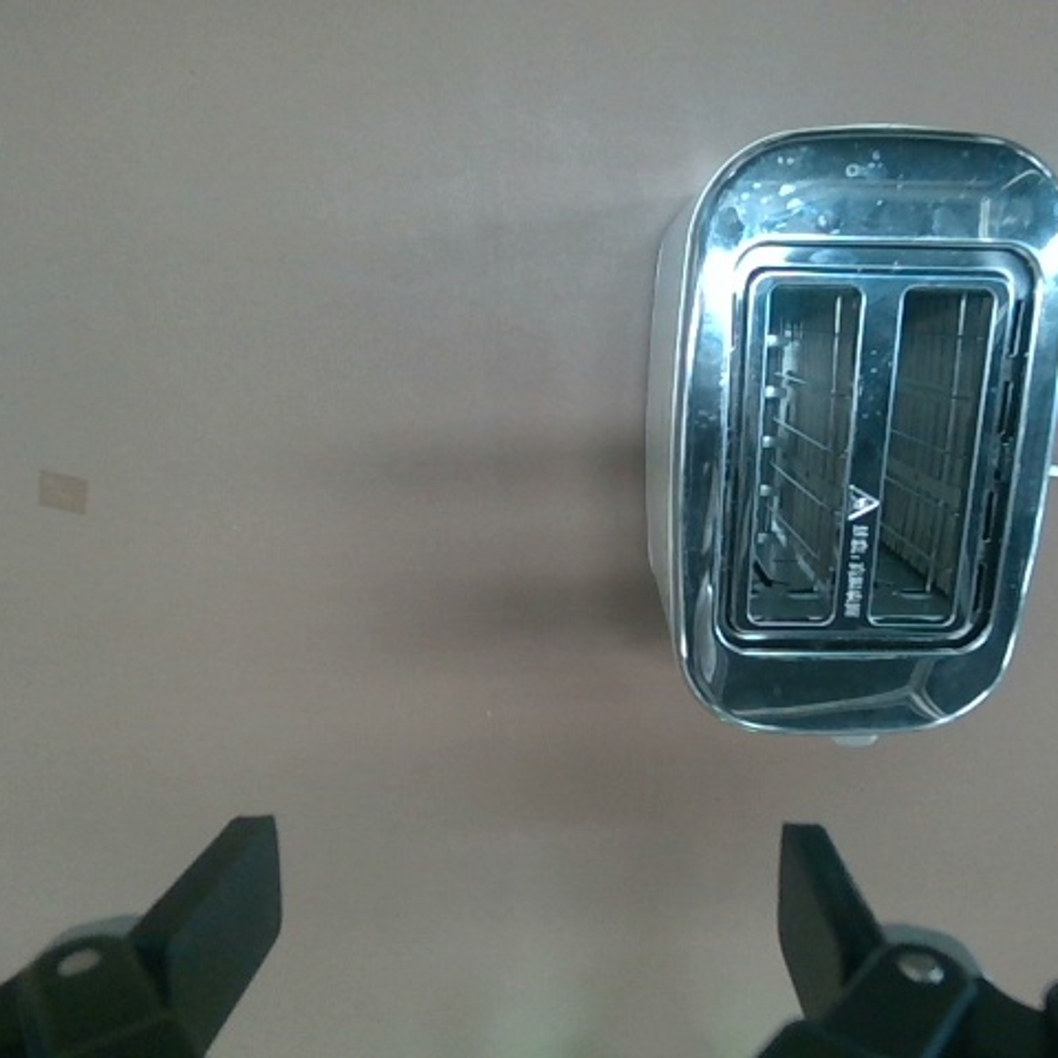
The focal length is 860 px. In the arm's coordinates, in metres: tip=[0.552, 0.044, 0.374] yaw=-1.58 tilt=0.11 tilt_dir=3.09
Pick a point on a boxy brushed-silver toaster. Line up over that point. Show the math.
Boxy brushed-silver toaster: at (860, 318)
Spot straight below the gripper: (573, 491)
Error right in the picture ≈ 0.117 m
Error up in the picture ≈ 0.101 m
Picture right, in the arm's axes = (cos(yaw), sin(yaw)) = (cos(-1.58), sin(-1.58)) = (-0.009, -1.000)
Picture up, in the arm's axes = (-sin(yaw), cos(yaw)) = (1.000, -0.009)
Move = error right × picture right + error up × picture up = 0.117 × (-0.009, -1.000) + 0.101 × (1.000, -0.009) = (0.100, -0.118) m
Goal = tip + move = (0.552, 0.044) + (0.100, -0.118) = (0.652, -0.074) m
Distance to move = √(0.100² + (-0.118)²) = 0.155 m
Lined up before the move (within 0.02 m)? 0.155 ≥ 0.02, so no
